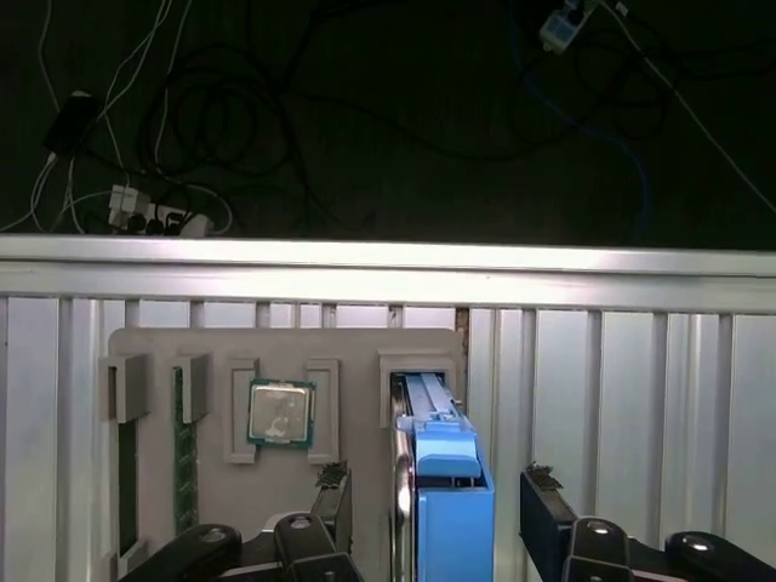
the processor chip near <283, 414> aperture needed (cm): 3.5
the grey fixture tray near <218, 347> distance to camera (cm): 27.7
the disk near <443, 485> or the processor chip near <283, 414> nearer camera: disk
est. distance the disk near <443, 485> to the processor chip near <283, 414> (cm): 15.6
